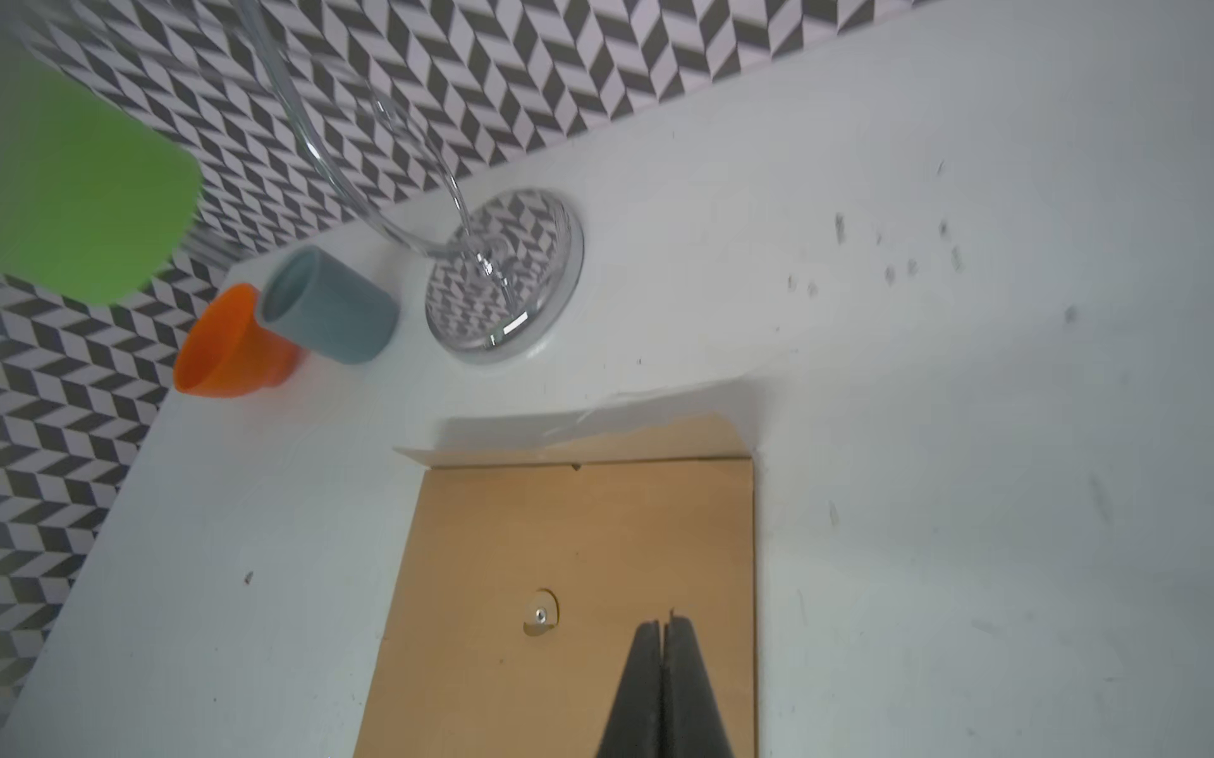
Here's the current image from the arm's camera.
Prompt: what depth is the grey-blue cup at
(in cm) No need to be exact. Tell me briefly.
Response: Somewhere near 35 centimeters.

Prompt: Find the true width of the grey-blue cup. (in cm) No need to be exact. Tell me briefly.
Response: That'd be about 7 centimeters.

